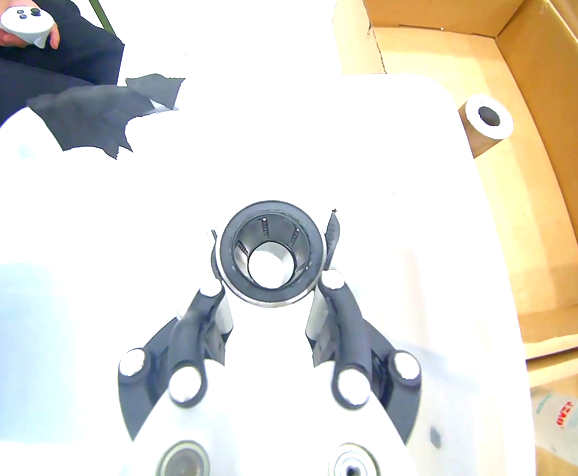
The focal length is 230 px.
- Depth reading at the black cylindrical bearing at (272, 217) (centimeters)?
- ~11.1 centimetres
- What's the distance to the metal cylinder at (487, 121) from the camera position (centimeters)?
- ~15.0 centimetres
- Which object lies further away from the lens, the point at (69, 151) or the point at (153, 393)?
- The point at (69, 151)
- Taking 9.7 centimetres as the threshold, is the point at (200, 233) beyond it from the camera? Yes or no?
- Yes
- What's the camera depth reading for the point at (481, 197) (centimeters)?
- ~8.4 centimetres
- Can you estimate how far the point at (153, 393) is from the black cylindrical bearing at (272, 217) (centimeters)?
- ~8.0 centimetres
